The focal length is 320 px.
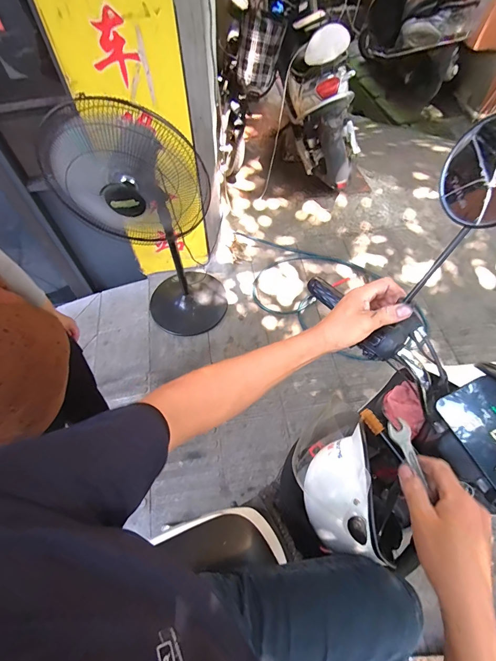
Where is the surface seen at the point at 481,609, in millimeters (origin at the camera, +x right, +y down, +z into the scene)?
(199, 238, 273)

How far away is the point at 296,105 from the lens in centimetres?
186.3

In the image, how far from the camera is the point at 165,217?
1.210m

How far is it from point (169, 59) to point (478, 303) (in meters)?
1.753

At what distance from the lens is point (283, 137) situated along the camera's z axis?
231.2 centimetres

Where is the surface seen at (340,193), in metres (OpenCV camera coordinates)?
(0.591, -0.872, 2.045)

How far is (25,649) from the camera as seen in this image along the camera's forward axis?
0.154 m

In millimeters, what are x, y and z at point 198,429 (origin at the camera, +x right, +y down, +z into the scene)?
(-64, 130, 420)

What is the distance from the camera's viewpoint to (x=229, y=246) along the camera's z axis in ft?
6.088

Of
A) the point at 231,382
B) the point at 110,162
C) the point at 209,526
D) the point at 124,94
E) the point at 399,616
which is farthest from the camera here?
the point at 124,94

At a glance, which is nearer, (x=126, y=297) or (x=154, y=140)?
(x=154, y=140)

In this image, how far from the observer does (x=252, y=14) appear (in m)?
1.589

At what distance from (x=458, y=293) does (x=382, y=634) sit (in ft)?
5.527

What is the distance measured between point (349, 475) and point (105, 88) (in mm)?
1357

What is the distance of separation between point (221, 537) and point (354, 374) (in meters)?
1.067

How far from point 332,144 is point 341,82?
0.886 feet

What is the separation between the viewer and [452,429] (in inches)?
19.29

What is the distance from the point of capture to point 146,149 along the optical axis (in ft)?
3.338

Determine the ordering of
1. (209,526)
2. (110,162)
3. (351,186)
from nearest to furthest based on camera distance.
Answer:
(209,526), (110,162), (351,186)

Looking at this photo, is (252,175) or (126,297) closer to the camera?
(126,297)

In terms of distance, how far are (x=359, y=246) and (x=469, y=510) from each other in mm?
1776

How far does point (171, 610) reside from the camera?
25.2 centimetres

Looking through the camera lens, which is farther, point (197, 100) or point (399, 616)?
point (197, 100)
